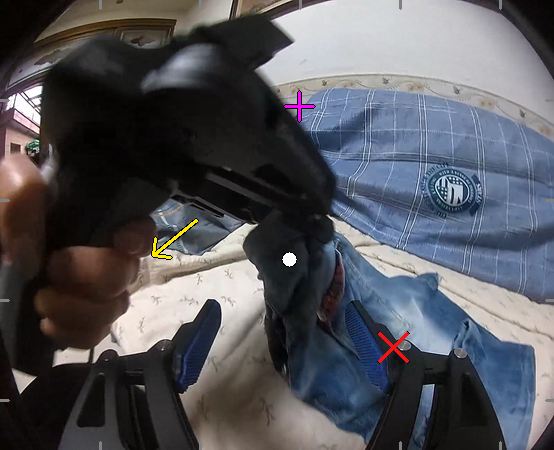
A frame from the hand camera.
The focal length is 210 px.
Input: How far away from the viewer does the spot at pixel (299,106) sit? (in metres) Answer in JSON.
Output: {"answer_m": 0.916}
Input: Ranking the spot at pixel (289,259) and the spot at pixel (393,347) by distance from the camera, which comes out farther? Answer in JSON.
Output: {"answer": "spot at pixel (289,259)"}
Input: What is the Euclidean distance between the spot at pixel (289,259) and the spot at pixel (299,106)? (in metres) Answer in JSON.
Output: {"answer_m": 1.062}
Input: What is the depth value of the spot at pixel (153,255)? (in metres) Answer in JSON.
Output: {"answer_m": 0.291}
